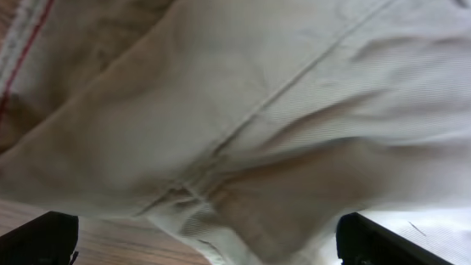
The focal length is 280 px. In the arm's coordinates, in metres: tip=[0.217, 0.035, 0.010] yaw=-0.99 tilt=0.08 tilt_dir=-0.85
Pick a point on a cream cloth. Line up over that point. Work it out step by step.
Cream cloth: at (249, 106)
Going straight down, the gripper lands at: (203, 179)
Gap right in the image ~ 0.018 m
Gap up in the image ~ 0.033 m
Image right, in the arm's axes = (cos(yaw), sin(yaw)) = (cos(-0.99), sin(-0.99)) = (0.549, -0.836)
Image up, in the arm's axes = (-sin(yaw), cos(yaw)) = (0.836, 0.549)
Move = gap right * image right + gap up * image up = 0.018 * (0.549, -0.836) + 0.033 * (0.836, 0.549) = (0.037, 0.003) m
Target = tip + move = (0.217, 0.035) + (0.037, 0.003) = (0.254, 0.038) m
Distance to move = sqrt(0.037**2 + 0.003**2) = 0.037 m
Lined up before moving (within 0.02 m)? 0.037 >= 0.02, so no
